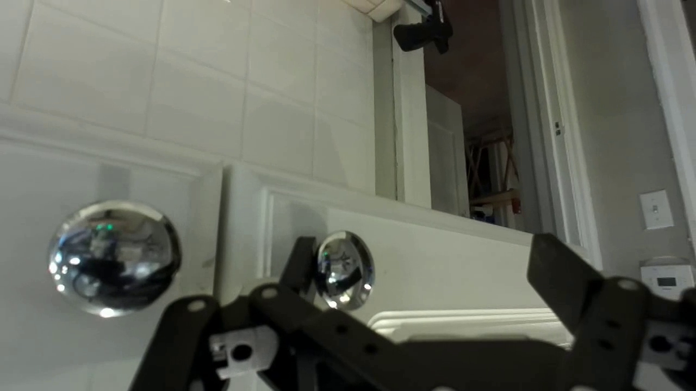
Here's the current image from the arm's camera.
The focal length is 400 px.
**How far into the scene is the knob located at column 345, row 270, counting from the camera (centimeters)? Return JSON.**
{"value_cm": 15.7}

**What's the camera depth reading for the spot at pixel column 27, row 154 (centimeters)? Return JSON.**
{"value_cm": 11.2}

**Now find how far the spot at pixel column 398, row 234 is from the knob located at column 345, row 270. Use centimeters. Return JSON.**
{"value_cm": 5.8}

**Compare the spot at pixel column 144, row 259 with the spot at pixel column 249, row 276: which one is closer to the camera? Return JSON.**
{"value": "spot at pixel column 144, row 259"}

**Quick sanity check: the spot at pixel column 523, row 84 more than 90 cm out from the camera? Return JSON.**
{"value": true}

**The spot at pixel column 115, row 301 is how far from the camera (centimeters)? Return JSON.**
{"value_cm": 10.6}

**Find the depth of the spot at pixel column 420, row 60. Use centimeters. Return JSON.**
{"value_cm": 78.9}

